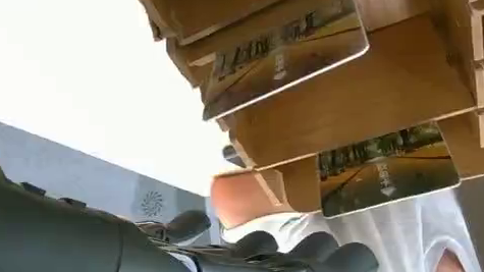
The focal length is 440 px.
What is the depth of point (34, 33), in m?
0.288
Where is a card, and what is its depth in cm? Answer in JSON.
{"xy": [395, 166], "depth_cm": 17.5}
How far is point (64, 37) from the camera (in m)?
0.297
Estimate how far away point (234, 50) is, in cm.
15.5
